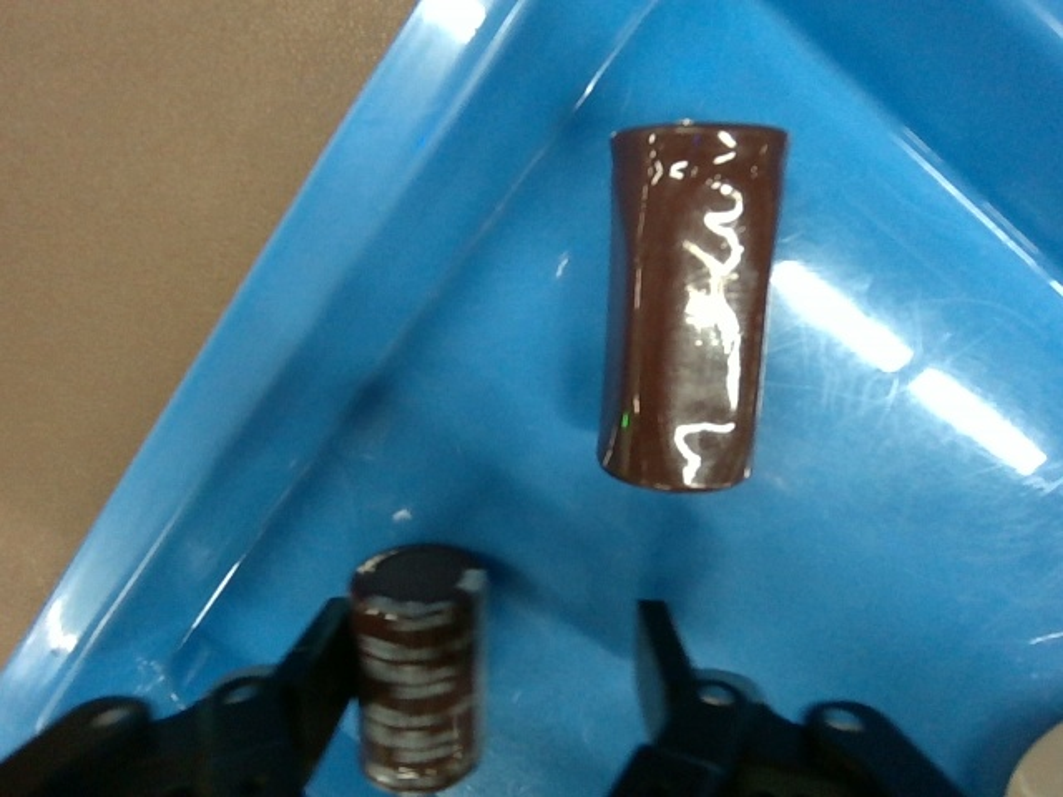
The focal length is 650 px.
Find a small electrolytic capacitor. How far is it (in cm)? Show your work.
Position in the image: (419, 664)
Endpoints: (359, 669), (482, 669)
Span in pixels = 482 − 359 = 123 px
Real span ≈ 2.7 cm
Distance from the camera = focal length × real span / span in pixels = 650 × 2.7 / 123 = 14.3 cm
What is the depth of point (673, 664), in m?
0.124
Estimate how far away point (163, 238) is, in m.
0.140
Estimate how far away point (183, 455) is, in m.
0.120
